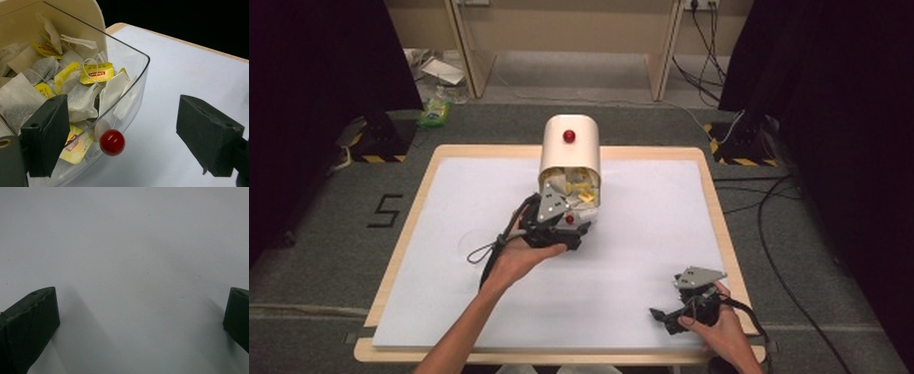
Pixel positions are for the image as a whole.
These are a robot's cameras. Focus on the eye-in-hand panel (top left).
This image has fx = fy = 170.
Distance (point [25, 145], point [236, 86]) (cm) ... 34.5
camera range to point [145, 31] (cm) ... 47.9
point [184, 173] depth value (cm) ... 21.9
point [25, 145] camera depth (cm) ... 6.3
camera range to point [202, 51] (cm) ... 39.4
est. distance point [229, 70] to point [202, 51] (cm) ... 7.6
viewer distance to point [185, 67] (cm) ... 35.9
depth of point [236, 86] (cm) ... 31.3
